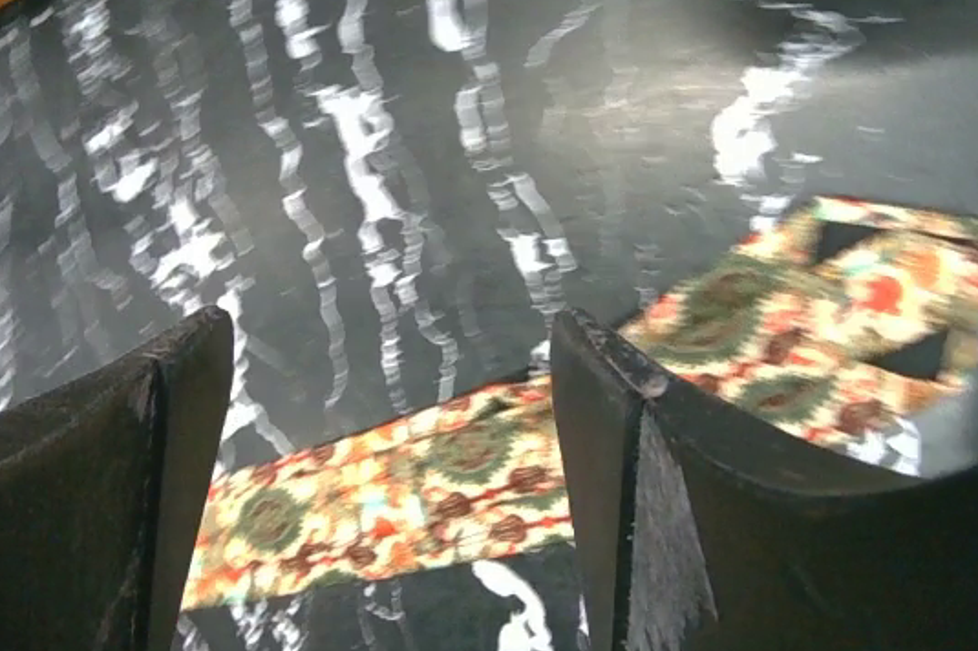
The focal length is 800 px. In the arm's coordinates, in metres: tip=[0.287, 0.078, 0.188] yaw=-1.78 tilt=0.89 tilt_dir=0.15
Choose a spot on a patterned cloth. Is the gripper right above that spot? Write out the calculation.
Patterned cloth: at (823, 330)
Where the gripper would land: (581, 251)
Error right in the picture ≈ 0.088 m
Error up in the picture ≈ -0.026 m
Picture right, in the arm's axes = (cos(yaw), sin(yaw)) = (cos(-1.78), sin(-1.78)) = (-0.208, -0.978)
Picture up, in the arm's axes = (-sin(yaw), cos(yaw)) = (0.978, -0.208)
Move = error right × picture right + error up × picture up = 0.088 × (-0.208, -0.978) + (-0.026) × (0.978, -0.208) = (-0.044, -0.081) m
Goal = tip + move = (0.287, 0.078) + (-0.044, -0.081) = (0.243, -0.003) m
Distance to move = √((-0.044)² + (-0.081)²) = 0.092 m
Lined up (within 0.02 m)? 0.092 ≥ 0.02, so no
